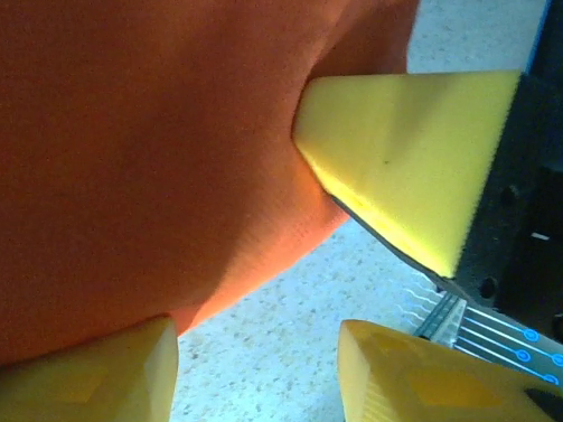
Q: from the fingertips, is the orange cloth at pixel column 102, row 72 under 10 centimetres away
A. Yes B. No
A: A.
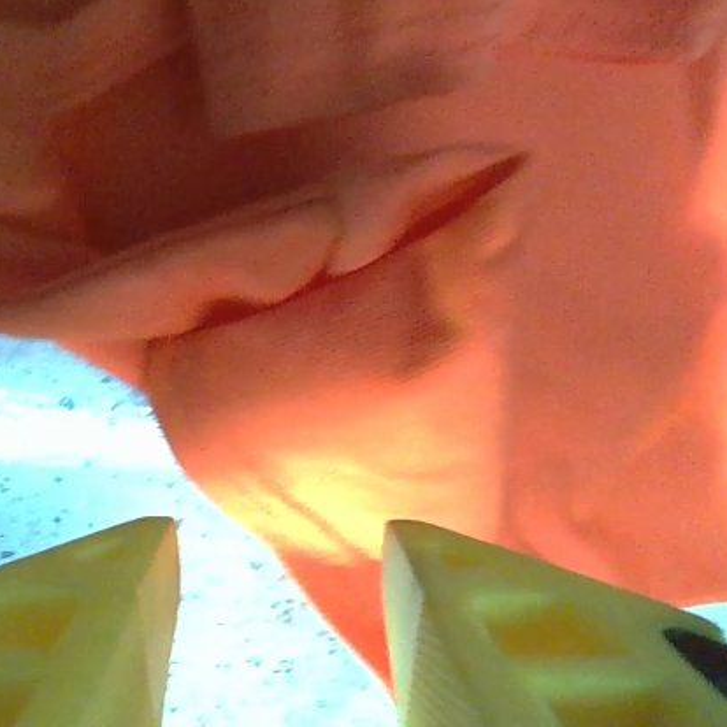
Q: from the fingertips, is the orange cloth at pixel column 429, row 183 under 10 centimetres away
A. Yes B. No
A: A.
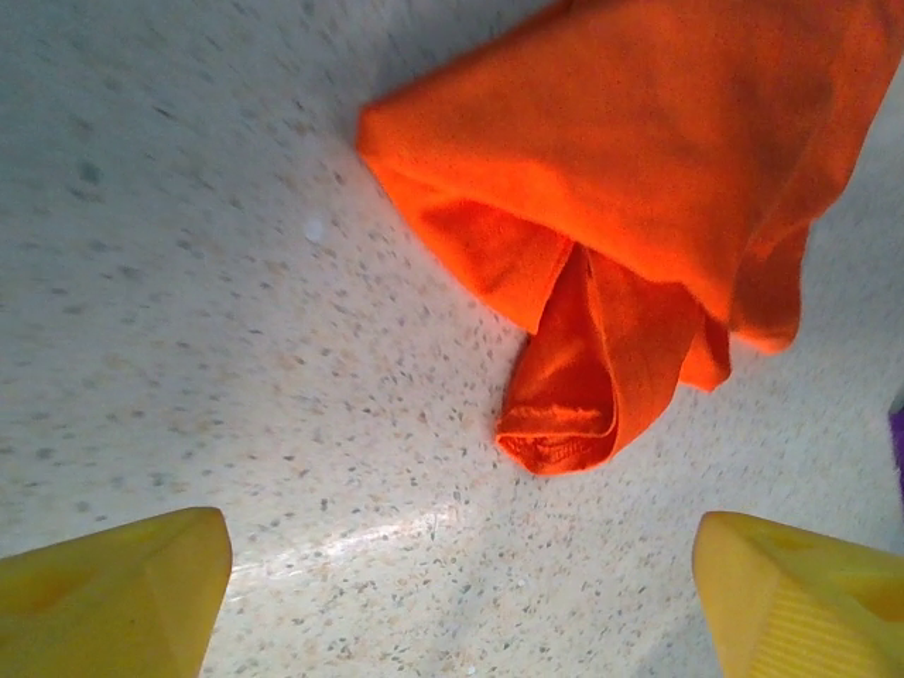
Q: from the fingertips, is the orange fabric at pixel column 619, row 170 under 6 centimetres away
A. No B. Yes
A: A.
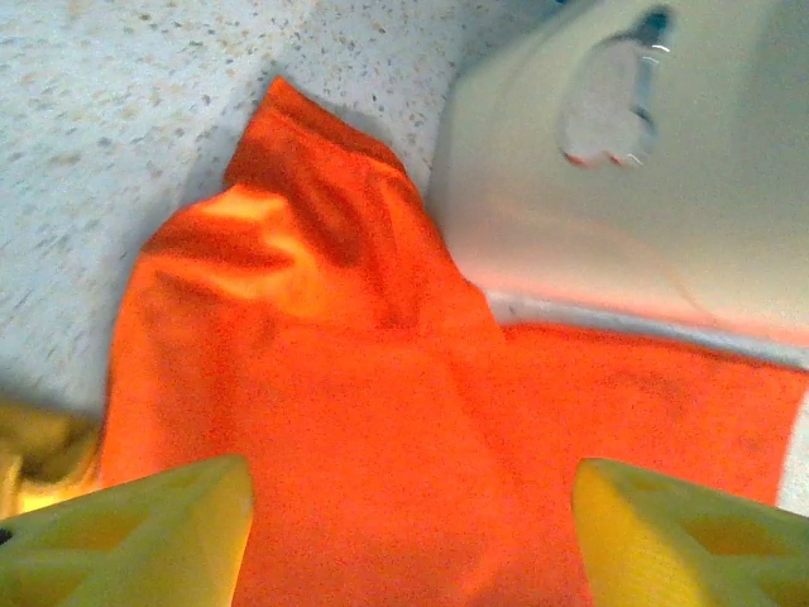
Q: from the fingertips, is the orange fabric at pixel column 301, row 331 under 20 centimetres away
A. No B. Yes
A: B.
